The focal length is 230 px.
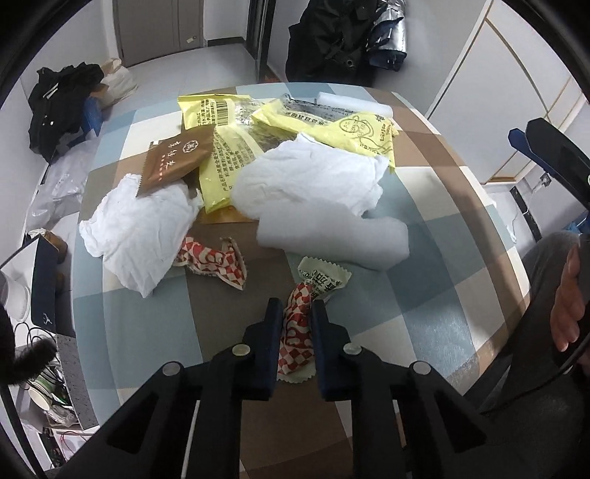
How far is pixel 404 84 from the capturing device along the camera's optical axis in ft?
1.10

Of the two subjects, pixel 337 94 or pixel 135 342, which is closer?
pixel 135 342

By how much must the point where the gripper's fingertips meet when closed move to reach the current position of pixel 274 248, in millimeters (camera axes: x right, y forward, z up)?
(-12, 9, 37)

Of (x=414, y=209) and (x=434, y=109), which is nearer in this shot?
(x=414, y=209)

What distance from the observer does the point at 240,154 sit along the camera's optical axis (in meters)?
0.14

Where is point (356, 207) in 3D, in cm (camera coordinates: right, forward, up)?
(4.0, 14.0, 2.8)

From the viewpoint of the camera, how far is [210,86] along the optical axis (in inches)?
37.31

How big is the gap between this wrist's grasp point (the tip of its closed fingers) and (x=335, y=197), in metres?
0.07

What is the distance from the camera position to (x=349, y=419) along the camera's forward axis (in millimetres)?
103

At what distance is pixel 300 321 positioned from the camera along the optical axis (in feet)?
0.37

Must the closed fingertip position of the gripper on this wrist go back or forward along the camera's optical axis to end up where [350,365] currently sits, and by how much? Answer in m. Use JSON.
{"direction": "back", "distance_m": 0.060}

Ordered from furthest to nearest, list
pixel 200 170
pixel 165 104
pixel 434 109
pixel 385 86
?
pixel 385 86 → pixel 434 109 → pixel 165 104 → pixel 200 170

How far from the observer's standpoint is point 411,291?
14.3 centimetres

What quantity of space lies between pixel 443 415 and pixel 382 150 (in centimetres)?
19.6

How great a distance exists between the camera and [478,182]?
0.22 metres

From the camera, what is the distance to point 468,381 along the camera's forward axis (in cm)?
11.8

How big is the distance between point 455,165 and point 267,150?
9.39 inches

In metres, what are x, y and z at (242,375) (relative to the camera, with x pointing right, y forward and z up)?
(-0.017, 0.067, -0.042)

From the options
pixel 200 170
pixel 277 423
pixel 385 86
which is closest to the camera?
pixel 277 423

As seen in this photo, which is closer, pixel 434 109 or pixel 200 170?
pixel 200 170

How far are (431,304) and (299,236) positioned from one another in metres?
0.11

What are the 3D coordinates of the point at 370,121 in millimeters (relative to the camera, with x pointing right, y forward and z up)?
(77, 195, 133)

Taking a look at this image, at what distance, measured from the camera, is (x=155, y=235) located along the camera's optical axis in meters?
0.11

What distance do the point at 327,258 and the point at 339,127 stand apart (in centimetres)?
13.3

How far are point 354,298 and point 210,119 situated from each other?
183mm

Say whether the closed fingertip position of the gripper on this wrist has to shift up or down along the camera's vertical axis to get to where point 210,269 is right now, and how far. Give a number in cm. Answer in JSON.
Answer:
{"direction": "up", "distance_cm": 2.5}

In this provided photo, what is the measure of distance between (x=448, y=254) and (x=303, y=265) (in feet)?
0.43
